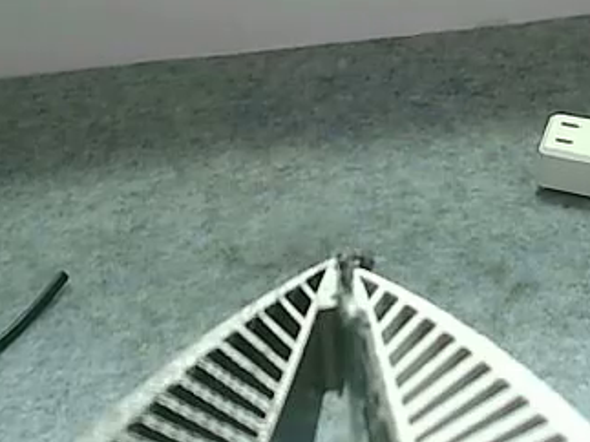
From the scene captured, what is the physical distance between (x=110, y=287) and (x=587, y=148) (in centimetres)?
19.8

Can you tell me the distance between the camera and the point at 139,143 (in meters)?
0.42

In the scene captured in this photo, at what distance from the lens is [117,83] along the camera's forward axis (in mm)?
477

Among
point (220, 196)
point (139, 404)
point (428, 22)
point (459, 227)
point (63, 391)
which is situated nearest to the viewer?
point (139, 404)

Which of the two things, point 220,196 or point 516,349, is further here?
point 220,196

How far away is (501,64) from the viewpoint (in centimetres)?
41.9

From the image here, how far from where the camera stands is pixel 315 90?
1.422 feet

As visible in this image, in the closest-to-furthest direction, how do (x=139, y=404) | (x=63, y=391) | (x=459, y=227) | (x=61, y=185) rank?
1. (x=139, y=404)
2. (x=63, y=391)
3. (x=459, y=227)
4. (x=61, y=185)

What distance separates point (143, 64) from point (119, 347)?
22.5cm

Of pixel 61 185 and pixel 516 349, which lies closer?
pixel 516 349

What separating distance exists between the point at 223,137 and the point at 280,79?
0.189 feet

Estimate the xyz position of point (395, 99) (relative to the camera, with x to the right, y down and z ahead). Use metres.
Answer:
(0.051, -0.062, 0.413)

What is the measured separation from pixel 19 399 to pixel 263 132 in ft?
0.56

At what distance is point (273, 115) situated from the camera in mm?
421

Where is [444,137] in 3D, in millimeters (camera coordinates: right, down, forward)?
(70, -39, 378)

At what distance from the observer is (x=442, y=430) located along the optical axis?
0.10 meters

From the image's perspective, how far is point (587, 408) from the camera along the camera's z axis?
252 mm

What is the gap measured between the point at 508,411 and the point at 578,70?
13.38 inches

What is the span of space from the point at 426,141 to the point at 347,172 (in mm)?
41

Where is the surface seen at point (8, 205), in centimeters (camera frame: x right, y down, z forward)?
(-13.3, -0.8, 40.1)

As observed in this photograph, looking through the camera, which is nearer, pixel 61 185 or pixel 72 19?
pixel 61 185

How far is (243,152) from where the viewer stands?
399mm

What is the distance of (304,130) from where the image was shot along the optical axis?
40.6 centimetres
